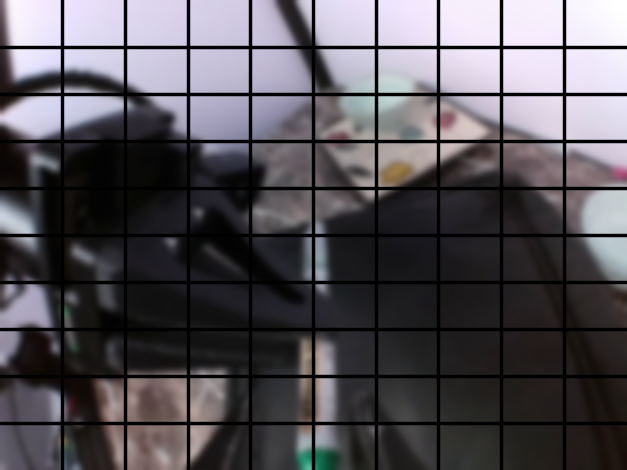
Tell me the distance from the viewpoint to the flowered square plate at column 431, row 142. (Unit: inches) 17.3
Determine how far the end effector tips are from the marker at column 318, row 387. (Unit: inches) 0.3
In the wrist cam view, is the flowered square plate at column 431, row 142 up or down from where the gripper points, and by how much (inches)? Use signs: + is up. +0.7
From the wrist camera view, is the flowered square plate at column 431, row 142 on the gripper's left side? no
